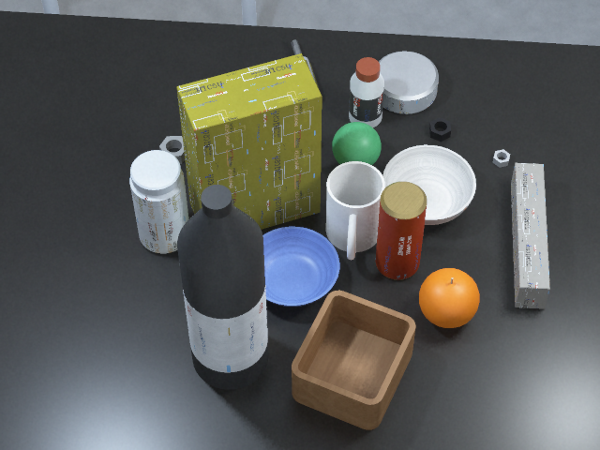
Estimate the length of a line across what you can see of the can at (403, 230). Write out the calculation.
Physical size: about 5.1 cm
Edge pixels: (378, 228), (423, 232)
Size in the image = sqrt((423 - 378)^2 + (232 - 228)^2) = 45 px
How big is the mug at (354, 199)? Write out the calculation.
Physical size: about 11.8 cm
Edge pixels: (349, 259), (358, 162)
Size in the image = sqrt((358 - 349)^2 + (259 - 162)^2) = 97 px
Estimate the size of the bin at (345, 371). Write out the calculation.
Physical size: about 13.5 cm
Edge pixels: (327, 413), (377, 304)
Size in the image = sqrt((377 - 327)^2 + (413 - 304)^2) = 120 px
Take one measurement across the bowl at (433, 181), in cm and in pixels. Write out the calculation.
Physical size: about 10.6 cm
Edge pixels: (402, 151), (463, 210)
Size in the image = sqrt((463 - 402)^2 + (210 - 151)^2) = 85 px
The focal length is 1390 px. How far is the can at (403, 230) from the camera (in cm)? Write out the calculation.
Distance = focal length * physical size / size in the image = 1390 * 5.1 / 45 = 157.5 cm
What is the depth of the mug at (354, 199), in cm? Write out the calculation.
Distance = focal length * physical size / size in the image = 1390 * 11.8 / 97 = 169.1 cm
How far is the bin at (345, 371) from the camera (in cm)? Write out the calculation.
Distance = focal length * physical size / size in the image = 1390 * 13.5 / 120 = 156.4 cm
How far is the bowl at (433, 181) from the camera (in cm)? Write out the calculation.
Distance = focal length * physical size / size in the image = 1390 * 10.6 / 85 = 173.3 cm
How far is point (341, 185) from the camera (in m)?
1.68
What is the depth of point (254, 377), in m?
1.58
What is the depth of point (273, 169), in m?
1.62
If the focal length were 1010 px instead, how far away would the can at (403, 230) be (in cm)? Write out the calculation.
Distance = focal length * physical size / size in the image = 1010 * 5.1 / 45 = 114.5 cm
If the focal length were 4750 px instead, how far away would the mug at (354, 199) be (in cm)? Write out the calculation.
Distance = focal length * physical size / size in the image = 4750 * 11.8 / 97 = 577.8 cm
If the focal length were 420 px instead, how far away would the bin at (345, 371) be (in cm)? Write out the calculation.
Distance = focal length * physical size / size in the image = 420 * 13.5 / 120 = 47.2 cm
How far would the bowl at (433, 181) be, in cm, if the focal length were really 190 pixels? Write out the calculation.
Distance = focal length * physical size / size in the image = 190 * 10.6 / 85 = 23.7 cm
